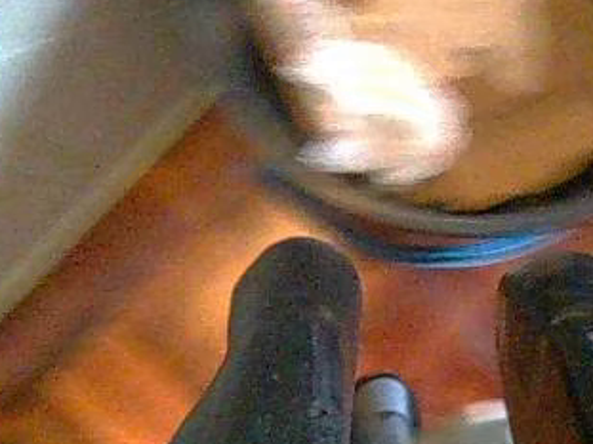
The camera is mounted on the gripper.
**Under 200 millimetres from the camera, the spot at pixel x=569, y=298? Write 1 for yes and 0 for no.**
1

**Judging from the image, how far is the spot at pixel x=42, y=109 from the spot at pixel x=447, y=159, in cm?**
About 22.8 centimetres

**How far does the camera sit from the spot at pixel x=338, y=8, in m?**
About 0.464 metres

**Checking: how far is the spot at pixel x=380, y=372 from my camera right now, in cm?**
About 62.2 centimetres

